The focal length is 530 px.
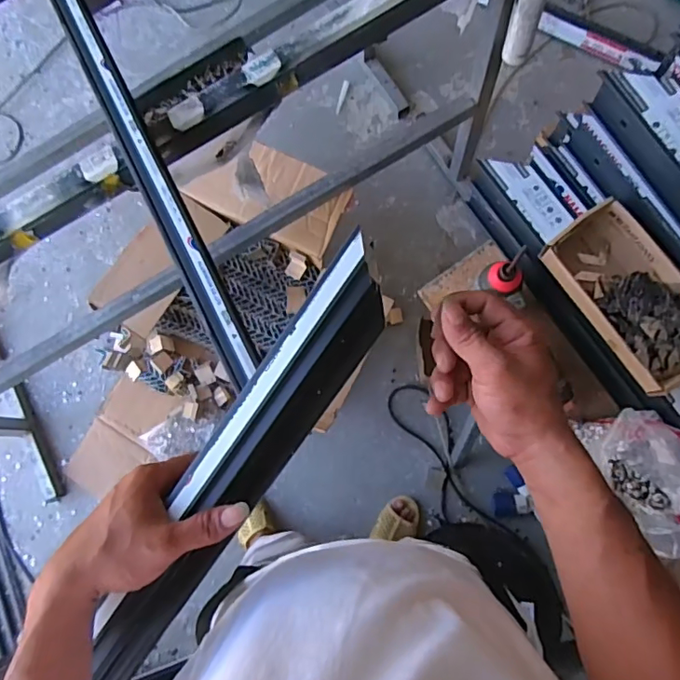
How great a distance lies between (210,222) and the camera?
123.3cm

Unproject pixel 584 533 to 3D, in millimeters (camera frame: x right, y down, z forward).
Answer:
(166, 133, 364)

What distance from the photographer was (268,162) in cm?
120.7

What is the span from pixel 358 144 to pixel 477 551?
3.674ft

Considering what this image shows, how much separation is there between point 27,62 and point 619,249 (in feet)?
5.94

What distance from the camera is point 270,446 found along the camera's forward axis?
0.41 meters

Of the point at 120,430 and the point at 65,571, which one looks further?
the point at 120,430

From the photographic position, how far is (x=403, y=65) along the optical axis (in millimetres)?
1551

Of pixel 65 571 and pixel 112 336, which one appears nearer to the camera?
pixel 65 571

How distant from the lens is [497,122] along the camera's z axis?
4.858 feet

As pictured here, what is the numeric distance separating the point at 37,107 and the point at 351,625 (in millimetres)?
1838

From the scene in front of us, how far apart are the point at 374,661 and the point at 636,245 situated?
20.14 inches

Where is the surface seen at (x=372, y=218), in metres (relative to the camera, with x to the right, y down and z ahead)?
(0.087, -0.340, 1.506)

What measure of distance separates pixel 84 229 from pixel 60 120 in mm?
484

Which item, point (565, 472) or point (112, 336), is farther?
point (112, 336)

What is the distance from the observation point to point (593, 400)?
2.220ft

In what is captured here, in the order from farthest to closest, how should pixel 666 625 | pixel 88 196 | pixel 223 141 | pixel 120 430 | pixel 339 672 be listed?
pixel 120 430 > pixel 223 141 > pixel 88 196 > pixel 666 625 > pixel 339 672

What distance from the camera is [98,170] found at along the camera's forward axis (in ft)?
2.43

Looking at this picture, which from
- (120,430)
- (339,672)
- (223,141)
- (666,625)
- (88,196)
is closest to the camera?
(339,672)

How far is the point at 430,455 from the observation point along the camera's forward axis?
4.316ft

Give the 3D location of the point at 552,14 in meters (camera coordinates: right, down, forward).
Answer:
(0.554, -0.850, 1.437)

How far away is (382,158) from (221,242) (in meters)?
0.38

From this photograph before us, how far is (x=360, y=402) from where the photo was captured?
1.34 metres
